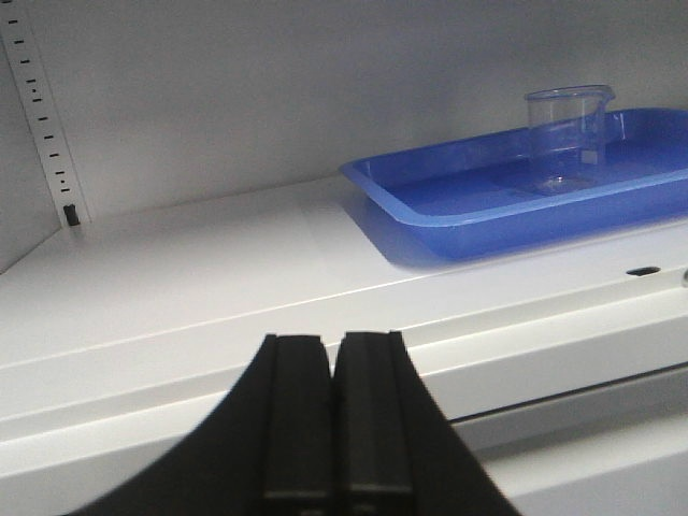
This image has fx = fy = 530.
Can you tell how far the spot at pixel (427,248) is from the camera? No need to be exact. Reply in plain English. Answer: From the viewpoint of this photo, the spot at pixel (427,248) is 34 cm away.
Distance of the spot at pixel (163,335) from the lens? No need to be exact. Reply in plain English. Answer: The camera sees the spot at pixel (163,335) at a depth of 28 cm.
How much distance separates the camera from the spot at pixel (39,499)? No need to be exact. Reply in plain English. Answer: Measured from the camera, the spot at pixel (39,499) is 20 cm away.
